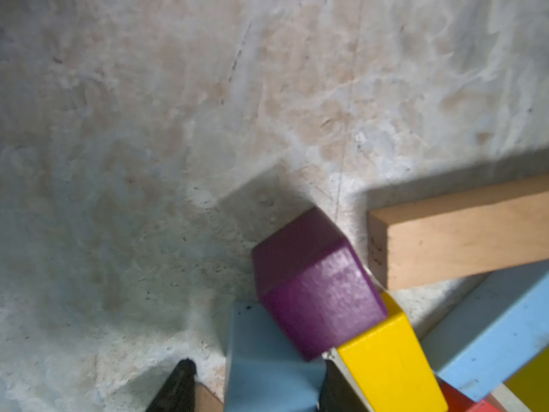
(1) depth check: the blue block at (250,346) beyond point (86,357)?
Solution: No.
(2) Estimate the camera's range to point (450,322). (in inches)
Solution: The camera is 4.6 in from point (450,322).
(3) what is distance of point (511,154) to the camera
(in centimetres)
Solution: It's roughly 10.2 cm from the lens.
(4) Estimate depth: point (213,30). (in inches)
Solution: 3.1 in or so.
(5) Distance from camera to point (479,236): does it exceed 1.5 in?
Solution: Yes.
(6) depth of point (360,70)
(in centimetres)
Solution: Approximately 8.7 cm.
